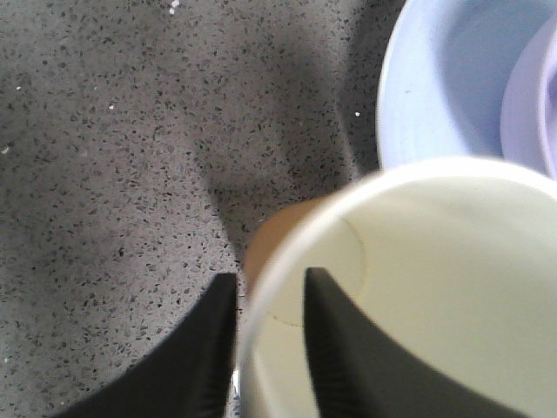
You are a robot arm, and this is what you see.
Operator: what sideways move puts the gripper in line with the bowl at (x=528, y=112) in inches? Just the number. Positive means right.
Robot: 4.1
Operator: Calculate the tool-frame translation, excluding approach, that aligns the gripper with the cup. Use inches. Just the number. Positive means right and up.
Robot: 2.2, 0.2
Operator: Find the gripper-frame vertical offset from the pointing axis to the bowl at (x=528, y=112). Use inches. Just the number. Count up as positive.
Robot: 1.5
Operator: The cup: still ahead of the fingertips after they advance 0.4 in in the direction they face? Reply YES or NO.
Robot: YES
Operator: How far ahead of your fingertips is the bowl at (x=528, y=112), counting only the way the gripper faces in inches? Just the number.
Robot: 2.8
